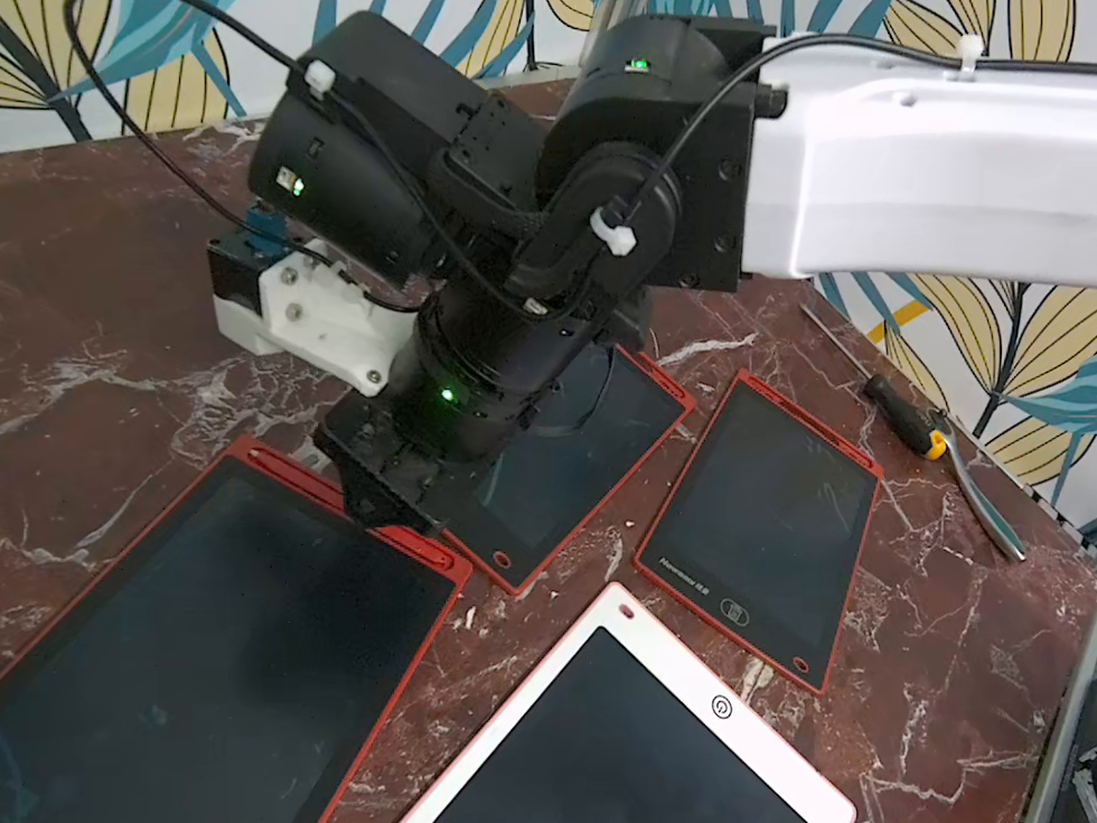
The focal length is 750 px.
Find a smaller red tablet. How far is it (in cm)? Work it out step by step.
Location: (759, 535)
Endpoints: (682, 477), (854, 573)
Size in the image = √((854 - 682)² + (573 - 477)²) = 197 px
Physical size ≈ 14.2 cm
Distance = focal length · physical size / size in the image = 750 · 14.2 / 197 = 54.1 cm
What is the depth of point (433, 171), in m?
0.24
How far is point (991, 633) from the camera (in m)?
0.57
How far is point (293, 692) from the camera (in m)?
0.35
